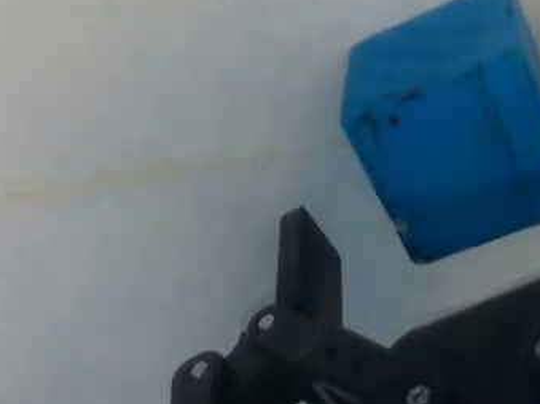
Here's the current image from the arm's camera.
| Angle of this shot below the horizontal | 59 degrees |
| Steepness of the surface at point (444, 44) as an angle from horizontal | 89 degrees |
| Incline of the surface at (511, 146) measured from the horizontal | 2 degrees |
